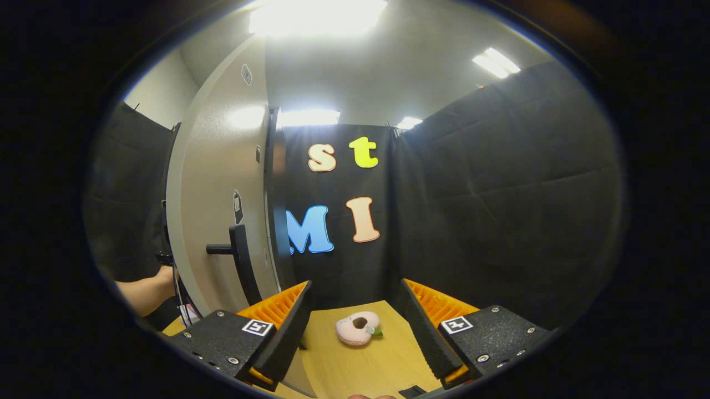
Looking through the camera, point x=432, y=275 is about 78.5 cm away.
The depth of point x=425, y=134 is 94.5 cm.
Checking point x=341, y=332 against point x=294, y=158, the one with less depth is point x=341, y=332.
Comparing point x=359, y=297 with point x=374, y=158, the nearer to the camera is point x=359, y=297.
